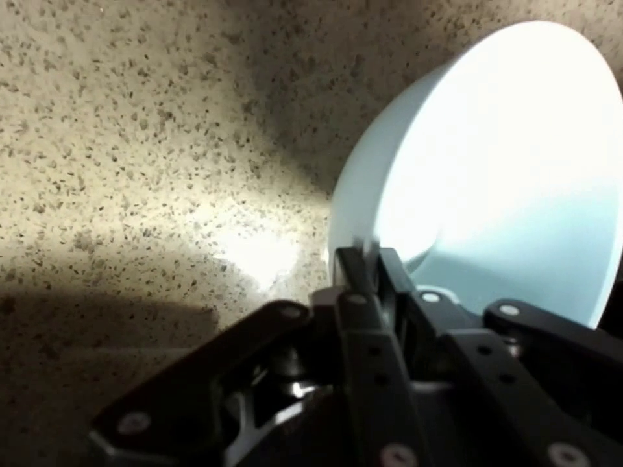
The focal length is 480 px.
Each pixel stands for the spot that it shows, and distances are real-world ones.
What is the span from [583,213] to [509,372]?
0.554 feet

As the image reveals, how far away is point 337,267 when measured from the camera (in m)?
0.166

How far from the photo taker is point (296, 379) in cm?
12.2

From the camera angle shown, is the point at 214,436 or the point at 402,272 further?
the point at 402,272

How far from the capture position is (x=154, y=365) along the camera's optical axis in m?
0.317

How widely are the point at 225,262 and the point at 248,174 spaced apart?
60 mm

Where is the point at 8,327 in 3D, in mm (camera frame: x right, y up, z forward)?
(-178, -56, 270)

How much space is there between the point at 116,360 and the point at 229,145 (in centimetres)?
15.8

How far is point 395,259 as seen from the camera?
160mm

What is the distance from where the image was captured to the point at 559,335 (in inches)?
4.50

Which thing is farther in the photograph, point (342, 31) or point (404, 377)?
point (342, 31)

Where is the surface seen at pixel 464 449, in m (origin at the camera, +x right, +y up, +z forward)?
(0.026, -0.037, 0.083)

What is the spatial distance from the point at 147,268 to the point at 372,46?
0.643ft

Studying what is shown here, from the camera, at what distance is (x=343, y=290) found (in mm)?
141

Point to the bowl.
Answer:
[514, 130]

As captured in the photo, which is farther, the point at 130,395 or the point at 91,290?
the point at 91,290

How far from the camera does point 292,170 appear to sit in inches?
12.02

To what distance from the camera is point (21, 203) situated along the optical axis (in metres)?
0.249
